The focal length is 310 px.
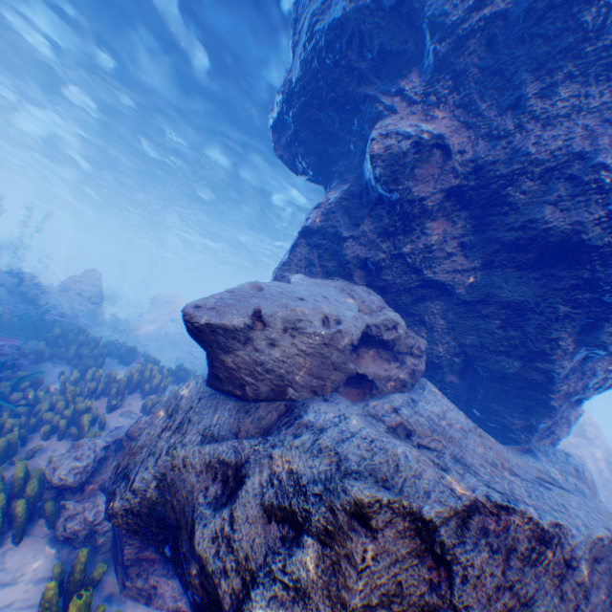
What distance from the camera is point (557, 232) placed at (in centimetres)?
443

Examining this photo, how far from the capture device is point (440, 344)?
6.10 m

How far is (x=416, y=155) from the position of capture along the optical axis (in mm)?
4934

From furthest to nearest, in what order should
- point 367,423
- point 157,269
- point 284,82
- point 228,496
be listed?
1. point 157,269
2. point 284,82
3. point 367,423
4. point 228,496

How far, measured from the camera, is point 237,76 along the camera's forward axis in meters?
11.2

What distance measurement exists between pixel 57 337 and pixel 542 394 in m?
12.5

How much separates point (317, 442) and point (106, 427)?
20.6 ft

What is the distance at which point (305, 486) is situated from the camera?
2506 millimetres

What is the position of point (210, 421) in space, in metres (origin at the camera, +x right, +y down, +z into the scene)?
(-1.12, 1.36, 3.62)

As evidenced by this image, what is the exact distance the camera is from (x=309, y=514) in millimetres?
2354

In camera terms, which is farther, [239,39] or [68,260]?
[68,260]

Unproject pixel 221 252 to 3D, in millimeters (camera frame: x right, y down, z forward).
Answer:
(-10579, -6634, 38250)

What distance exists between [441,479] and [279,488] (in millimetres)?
1409

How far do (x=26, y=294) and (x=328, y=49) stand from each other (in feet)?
46.1

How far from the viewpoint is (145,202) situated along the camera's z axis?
2872 cm

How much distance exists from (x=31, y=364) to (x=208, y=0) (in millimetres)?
11500

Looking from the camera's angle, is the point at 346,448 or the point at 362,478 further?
the point at 346,448

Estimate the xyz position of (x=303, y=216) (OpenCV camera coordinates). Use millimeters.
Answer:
(-161, -6040, 20672)

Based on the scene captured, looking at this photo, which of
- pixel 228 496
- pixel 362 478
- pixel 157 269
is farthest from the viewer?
pixel 157 269

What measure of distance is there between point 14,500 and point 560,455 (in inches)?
348

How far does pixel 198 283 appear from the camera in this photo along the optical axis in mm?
77812

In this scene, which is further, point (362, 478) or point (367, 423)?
point (367, 423)

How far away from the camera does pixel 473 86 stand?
493cm
